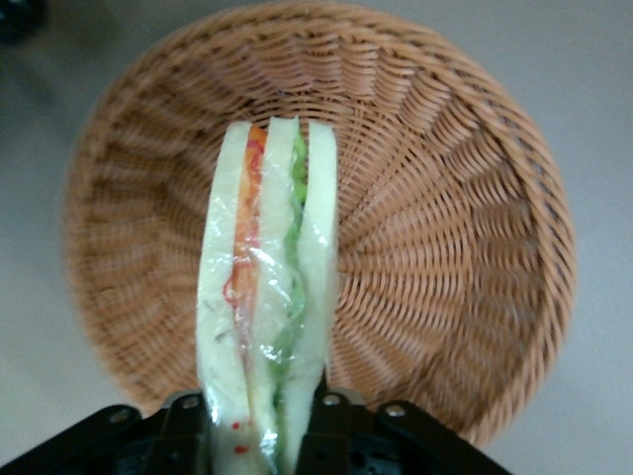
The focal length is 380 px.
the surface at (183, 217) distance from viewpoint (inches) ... 10.2
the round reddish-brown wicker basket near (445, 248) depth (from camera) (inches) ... 9.4
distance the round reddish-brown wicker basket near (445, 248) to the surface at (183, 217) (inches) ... 6.8
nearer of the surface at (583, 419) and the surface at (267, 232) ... surface at (267, 232)
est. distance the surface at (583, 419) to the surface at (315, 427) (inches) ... 10.6
